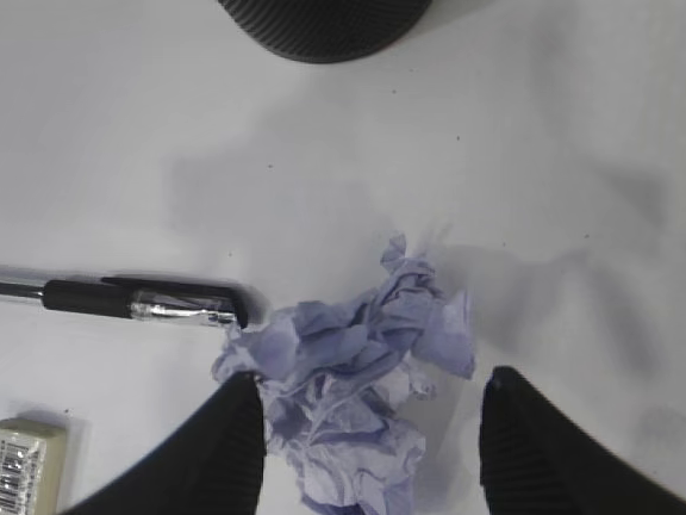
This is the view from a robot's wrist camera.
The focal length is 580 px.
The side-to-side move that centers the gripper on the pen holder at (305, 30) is 0.015 meters left.
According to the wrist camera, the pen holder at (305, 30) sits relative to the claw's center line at 0.065 meters up.
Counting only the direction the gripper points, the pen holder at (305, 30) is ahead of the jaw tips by 0.072 meters.
